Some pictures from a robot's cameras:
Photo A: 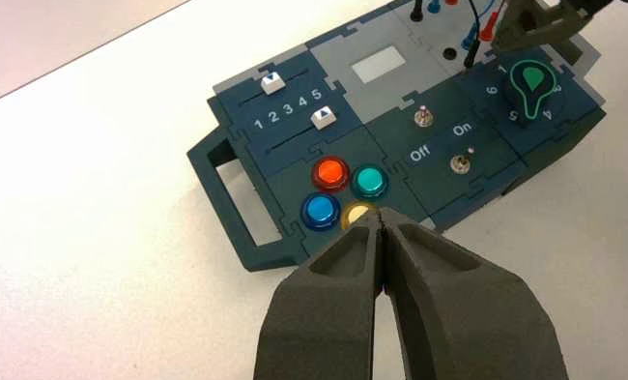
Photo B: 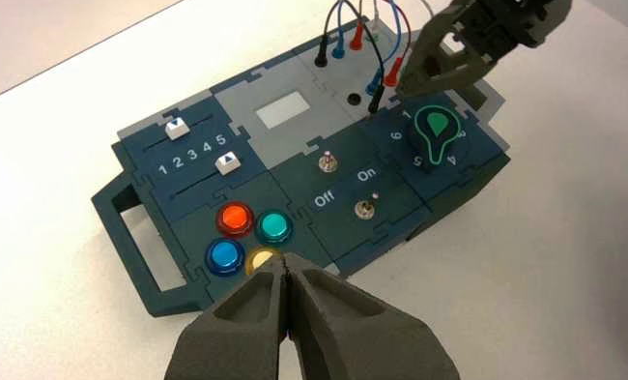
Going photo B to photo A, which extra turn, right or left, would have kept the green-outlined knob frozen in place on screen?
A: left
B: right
B

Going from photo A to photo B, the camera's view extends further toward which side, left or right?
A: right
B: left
A

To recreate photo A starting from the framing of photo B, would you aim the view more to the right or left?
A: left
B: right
A

